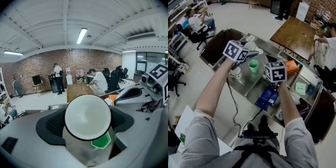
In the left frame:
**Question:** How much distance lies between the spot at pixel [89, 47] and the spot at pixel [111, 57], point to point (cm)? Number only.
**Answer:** 211

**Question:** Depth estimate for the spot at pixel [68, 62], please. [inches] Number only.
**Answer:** 109

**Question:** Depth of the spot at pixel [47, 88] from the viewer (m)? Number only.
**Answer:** 2.82

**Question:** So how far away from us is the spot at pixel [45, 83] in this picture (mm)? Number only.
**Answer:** 2712

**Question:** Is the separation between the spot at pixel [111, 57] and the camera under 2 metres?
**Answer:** no

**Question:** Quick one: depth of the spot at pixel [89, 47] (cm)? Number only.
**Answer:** 277

